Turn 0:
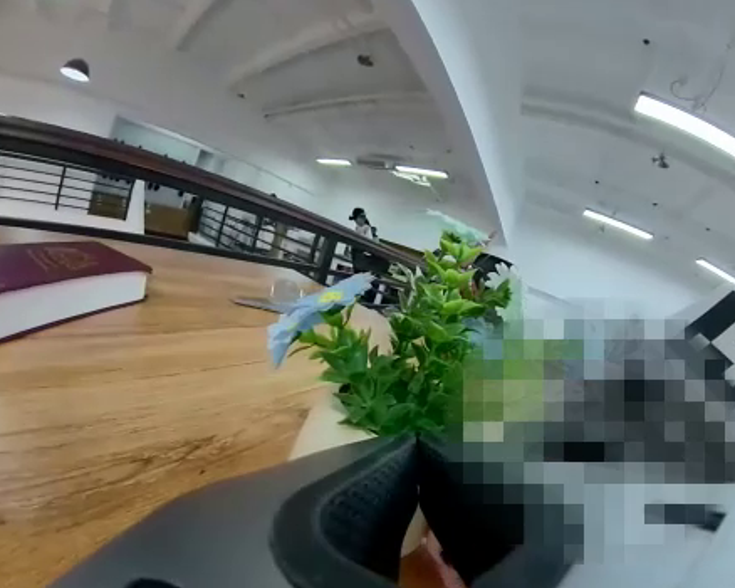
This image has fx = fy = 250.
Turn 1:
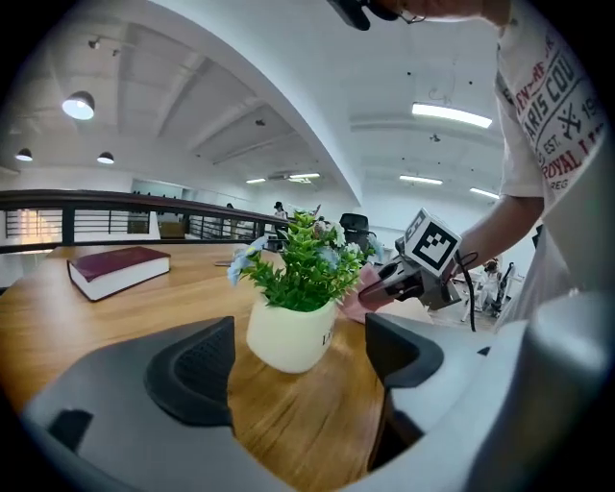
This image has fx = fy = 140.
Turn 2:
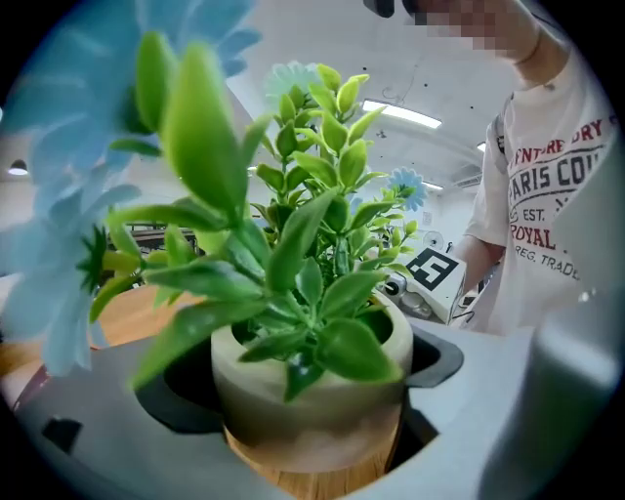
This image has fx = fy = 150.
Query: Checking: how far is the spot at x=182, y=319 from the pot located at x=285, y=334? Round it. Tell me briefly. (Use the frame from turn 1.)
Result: About 17cm.
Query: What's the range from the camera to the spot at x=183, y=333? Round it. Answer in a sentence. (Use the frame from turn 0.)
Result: The camera is 27cm from the spot at x=183, y=333.
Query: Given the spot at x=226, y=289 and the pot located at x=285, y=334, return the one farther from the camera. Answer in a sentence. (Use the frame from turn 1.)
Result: The spot at x=226, y=289 is farther.
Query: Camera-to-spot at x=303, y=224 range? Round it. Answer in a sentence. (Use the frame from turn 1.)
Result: The camera is 15cm from the spot at x=303, y=224.
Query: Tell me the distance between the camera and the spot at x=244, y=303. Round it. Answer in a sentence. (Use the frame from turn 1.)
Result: It's roughly 25cm from the lens.
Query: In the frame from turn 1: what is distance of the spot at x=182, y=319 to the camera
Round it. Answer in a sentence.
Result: I'd estimate 16cm.
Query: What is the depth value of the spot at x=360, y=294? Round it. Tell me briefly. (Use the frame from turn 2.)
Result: Maybe 8cm.
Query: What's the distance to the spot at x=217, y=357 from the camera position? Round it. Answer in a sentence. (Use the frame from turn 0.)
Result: It's 25cm away.
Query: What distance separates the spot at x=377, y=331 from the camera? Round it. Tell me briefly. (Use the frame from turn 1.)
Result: Estimated at 7cm.
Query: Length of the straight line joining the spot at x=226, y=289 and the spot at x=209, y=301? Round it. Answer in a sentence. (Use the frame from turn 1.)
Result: I'd say 6cm.
